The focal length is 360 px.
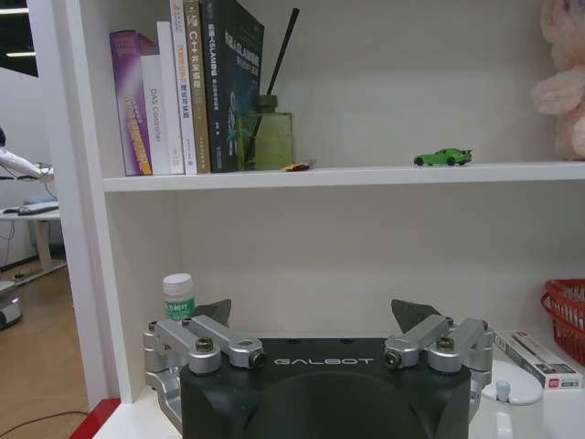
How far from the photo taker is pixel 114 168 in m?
0.52

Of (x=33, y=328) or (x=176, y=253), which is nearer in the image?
(x=176, y=253)

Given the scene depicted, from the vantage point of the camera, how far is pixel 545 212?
2.238 feet

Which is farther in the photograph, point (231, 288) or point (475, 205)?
point (231, 288)

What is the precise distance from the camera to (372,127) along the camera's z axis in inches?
26.71

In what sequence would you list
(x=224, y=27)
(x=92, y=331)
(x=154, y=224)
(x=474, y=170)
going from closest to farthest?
(x=474, y=170) → (x=224, y=27) → (x=154, y=224) → (x=92, y=331)

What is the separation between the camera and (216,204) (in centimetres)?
73.0

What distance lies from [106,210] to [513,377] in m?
0.57

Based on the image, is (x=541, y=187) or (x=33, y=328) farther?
(x=33, y=328)

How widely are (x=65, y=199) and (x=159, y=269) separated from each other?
0.954ft

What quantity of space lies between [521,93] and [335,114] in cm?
33.6

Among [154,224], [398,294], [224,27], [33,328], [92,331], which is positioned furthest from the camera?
[33,328]

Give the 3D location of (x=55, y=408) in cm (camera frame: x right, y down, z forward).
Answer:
(-112.7, 87.0, 168.6)

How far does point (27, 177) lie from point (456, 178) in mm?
3065

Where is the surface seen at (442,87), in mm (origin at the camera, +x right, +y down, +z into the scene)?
(273, -251, 654)

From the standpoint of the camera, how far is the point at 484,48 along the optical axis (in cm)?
63.6

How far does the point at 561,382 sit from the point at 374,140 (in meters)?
0.50

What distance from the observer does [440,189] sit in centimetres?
68.7

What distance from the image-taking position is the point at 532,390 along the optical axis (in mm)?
405

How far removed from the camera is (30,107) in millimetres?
4081

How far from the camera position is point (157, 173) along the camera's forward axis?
1.774 feet

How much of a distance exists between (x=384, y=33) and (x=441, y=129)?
204 millimetres

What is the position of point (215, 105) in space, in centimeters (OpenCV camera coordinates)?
(-11.1, -16.9, 51.0)
